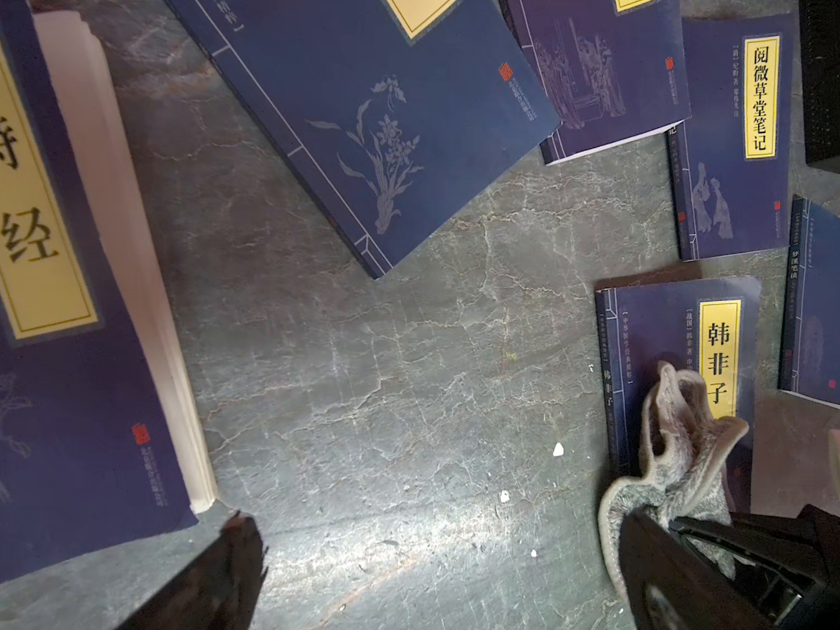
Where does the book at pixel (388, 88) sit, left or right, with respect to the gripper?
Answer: left
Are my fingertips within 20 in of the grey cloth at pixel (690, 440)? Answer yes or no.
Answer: yes
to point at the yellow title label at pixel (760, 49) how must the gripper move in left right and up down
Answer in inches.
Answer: 10.9 in to the right and 5.5 in up
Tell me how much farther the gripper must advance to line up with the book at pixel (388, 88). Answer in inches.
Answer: 6.4 in
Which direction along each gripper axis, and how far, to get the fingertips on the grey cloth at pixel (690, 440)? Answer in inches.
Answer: 6.5 in to the right, 3.5 in down and 4.9 in forward
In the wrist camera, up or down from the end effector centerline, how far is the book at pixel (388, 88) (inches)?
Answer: 4.0 in up
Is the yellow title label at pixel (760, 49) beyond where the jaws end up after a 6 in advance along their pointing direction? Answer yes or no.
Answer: yes
